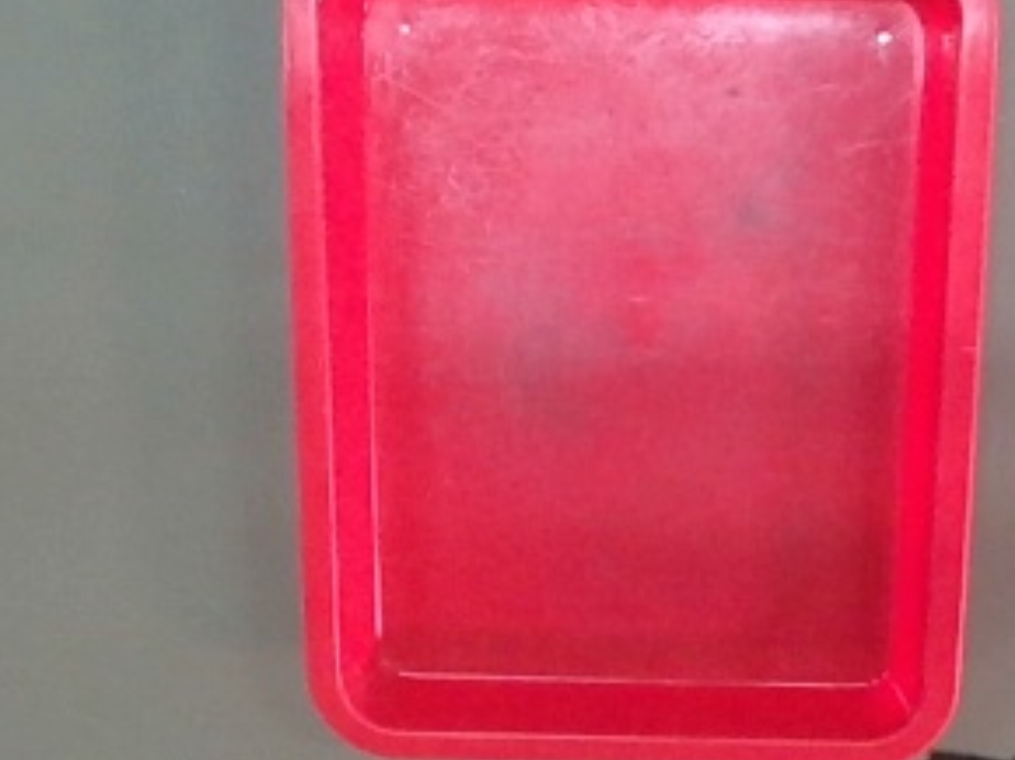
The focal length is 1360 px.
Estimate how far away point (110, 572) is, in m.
0.574
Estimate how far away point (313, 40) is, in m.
0.505
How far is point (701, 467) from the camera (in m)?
0.560
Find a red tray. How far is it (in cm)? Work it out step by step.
Pixel: (638, 337)
Opposite edges: (294, 334), (980, 350)
Size in pixels = √((980 − 294)² + (350 − 334)²) = 686 px
Real size ≈ 26.6 cm
Distance from the camera = focal length × real size ÷ size in pixels = 1360 × 26.6 ÷ 686 = 52.7 cm
